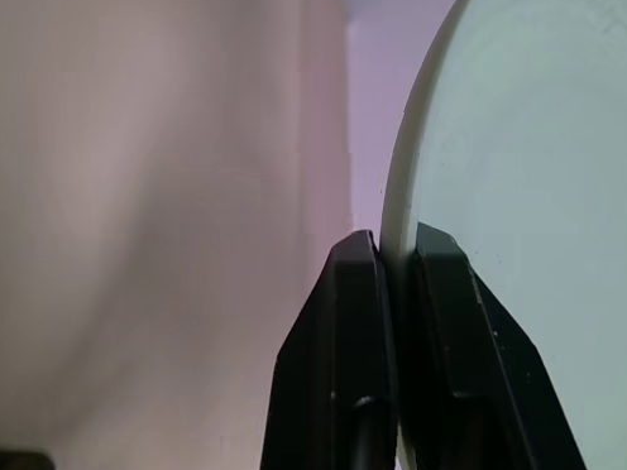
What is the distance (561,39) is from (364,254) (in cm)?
10.1

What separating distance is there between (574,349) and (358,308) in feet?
0.342

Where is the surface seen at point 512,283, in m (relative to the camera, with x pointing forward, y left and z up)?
(0.127, -0.051, -0.013)

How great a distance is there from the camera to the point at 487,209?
122mm

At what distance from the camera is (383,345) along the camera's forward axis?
65 millimetres

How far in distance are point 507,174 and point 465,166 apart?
0.051 feet

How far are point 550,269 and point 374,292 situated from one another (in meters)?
0.087

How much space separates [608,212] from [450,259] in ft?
0.344

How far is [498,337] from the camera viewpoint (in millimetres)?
67

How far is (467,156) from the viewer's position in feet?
0.389

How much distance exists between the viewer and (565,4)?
131 mm

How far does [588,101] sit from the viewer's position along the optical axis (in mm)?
144

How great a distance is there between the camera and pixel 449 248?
78 mm

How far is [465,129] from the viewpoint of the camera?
0.118m

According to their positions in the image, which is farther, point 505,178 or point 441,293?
point 505,178

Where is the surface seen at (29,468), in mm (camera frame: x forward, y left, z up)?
(175, 96, -79)

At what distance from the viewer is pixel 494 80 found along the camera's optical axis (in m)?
0.123

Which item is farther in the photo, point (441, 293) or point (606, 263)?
point (606, 263)

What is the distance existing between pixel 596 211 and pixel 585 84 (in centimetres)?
3.9

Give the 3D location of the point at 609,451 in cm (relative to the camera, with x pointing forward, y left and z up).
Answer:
(14.8, -8.9, -6.5)
